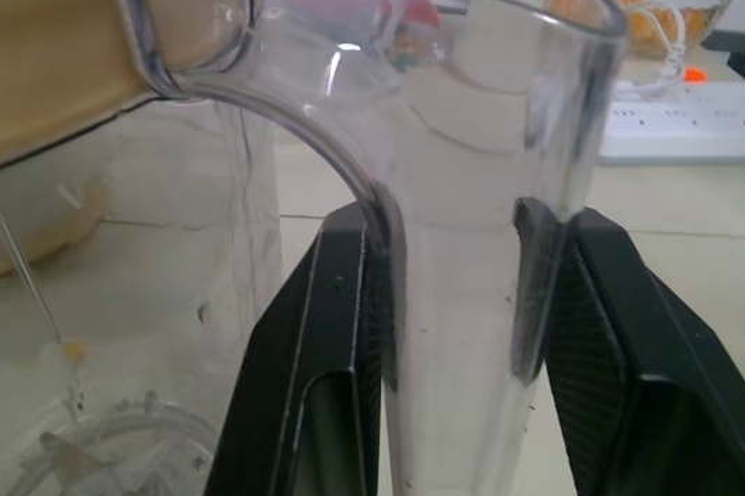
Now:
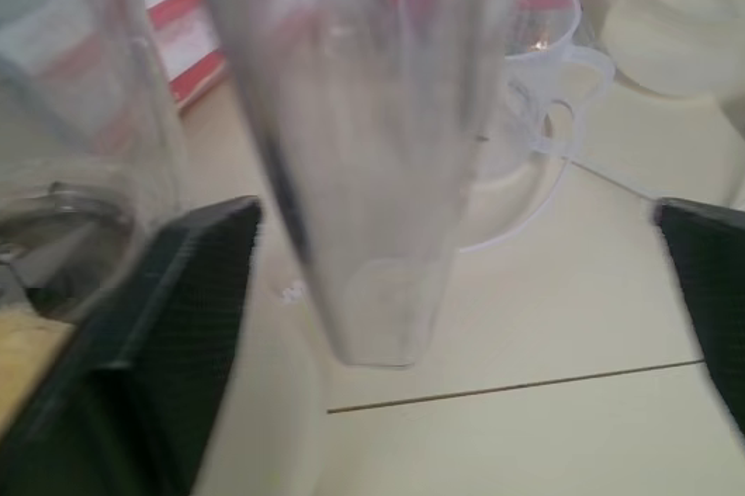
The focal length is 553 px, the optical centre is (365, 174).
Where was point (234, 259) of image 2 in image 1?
on the gripper
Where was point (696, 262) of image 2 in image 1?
on the gripper
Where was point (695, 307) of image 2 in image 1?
on the gripper
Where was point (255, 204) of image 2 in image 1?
on the gripper
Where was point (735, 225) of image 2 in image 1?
on the gripper
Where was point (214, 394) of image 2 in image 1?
on the gripper
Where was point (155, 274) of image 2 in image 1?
on the gripper
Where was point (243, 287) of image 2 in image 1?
on the gripper
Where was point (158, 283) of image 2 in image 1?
on the gripper
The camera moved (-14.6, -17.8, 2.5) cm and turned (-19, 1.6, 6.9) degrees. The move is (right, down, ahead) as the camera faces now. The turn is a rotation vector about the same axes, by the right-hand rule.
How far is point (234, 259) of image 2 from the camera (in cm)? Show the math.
Same point in image 1: it moves with the camera, so can't triangulate
Depth by eye ≈ 8.6 cm
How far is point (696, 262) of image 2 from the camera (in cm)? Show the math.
Same point in image 1: it moves with the camera, so can't triangulate
Depth by eye ≈ 8.7 cm
